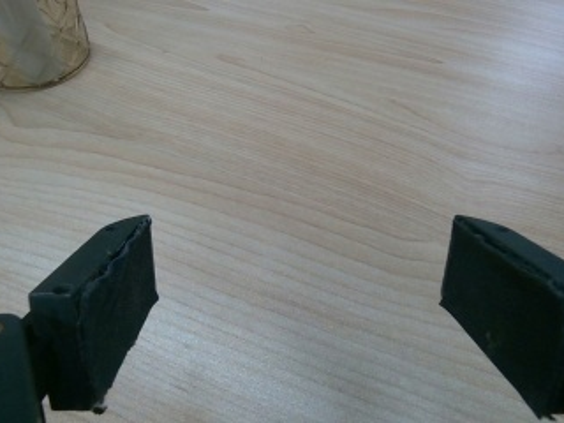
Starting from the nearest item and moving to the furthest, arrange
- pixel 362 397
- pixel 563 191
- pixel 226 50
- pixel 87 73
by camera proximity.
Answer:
1. pixel 362 397
2. pixel 563 191
3. pixel 87 73
4. pixel 226 50

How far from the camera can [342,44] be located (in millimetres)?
269

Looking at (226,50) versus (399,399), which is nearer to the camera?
(399,399)

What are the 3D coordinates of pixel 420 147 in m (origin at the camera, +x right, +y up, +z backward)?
(0.075, 0.035, -0.212)

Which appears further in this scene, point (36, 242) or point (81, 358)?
point (36, 242)

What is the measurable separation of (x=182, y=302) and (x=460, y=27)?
0.938 ft

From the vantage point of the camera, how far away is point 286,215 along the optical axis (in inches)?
7.04

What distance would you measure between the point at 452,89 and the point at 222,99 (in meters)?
0.145

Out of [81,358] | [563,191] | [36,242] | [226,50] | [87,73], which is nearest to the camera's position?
[81,358]

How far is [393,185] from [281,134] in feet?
0.216

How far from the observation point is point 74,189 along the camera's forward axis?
0.179 meters

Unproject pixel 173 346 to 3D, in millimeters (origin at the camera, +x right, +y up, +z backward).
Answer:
(-40, -50, -140)

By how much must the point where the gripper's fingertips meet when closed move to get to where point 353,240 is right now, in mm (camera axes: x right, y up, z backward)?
(28, -5, -61)

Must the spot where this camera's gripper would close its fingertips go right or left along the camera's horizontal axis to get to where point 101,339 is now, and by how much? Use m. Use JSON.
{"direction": "left", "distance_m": 0.037}

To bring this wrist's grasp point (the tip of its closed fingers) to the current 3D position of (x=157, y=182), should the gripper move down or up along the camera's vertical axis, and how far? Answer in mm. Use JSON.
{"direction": "up", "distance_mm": 23}

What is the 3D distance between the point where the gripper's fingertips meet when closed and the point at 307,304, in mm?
51

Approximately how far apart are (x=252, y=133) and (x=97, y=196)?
0.087 meters

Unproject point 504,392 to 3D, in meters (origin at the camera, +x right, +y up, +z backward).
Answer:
(0.080, -0.065, -0.140)

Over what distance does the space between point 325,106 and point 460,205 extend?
0.093m

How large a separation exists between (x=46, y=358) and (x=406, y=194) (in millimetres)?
167

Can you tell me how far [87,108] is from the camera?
213 mm

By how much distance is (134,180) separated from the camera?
0.185m

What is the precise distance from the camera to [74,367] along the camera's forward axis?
0.064 m

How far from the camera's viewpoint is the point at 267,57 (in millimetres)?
254

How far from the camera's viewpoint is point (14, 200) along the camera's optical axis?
0.173 m

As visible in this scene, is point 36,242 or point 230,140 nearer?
point 36,242

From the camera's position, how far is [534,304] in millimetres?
71
